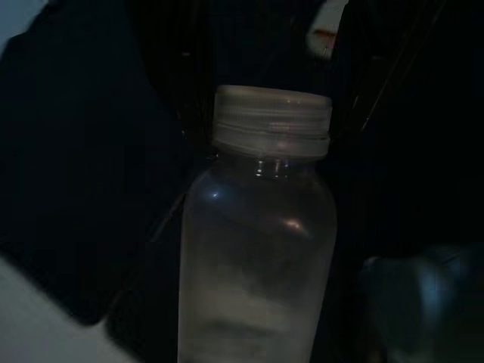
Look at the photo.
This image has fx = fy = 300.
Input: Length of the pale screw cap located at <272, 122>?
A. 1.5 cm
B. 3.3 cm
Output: B.
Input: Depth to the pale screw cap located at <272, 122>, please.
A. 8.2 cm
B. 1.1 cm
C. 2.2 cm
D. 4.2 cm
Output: A.
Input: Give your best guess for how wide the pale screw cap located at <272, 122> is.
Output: 1.9 cm
